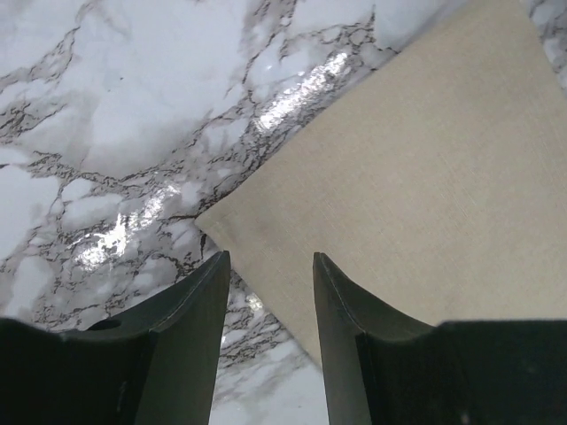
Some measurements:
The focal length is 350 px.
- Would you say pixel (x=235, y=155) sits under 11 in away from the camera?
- Yes.
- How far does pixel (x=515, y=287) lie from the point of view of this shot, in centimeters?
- 27 cm.
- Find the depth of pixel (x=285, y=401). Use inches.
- 9 in.
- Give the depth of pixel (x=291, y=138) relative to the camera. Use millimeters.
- 217 mm.
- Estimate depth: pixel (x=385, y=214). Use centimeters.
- 24 cm.
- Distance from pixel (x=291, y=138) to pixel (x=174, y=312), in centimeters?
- 16 cm.
